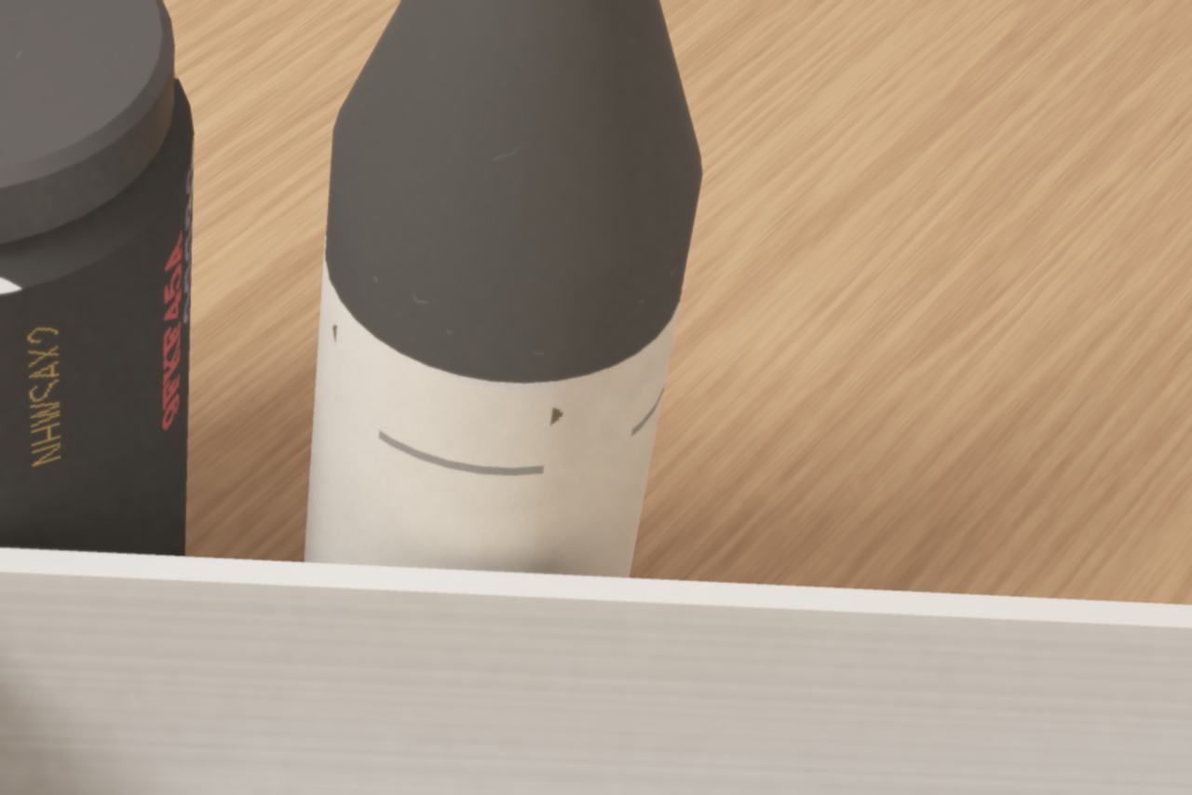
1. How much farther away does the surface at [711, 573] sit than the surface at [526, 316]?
About 143 mm.
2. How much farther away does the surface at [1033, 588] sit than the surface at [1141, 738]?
About 86 mm.
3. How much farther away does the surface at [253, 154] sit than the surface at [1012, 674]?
About 172 mm.
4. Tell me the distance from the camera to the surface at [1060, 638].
Roughly 475 mm from the viewpoint.
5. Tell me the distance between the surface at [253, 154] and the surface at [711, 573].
Approximately 162 mm.
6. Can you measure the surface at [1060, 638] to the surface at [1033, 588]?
Close to 107 mm.
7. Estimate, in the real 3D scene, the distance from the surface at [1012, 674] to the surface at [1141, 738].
That's roughly 31 mm.
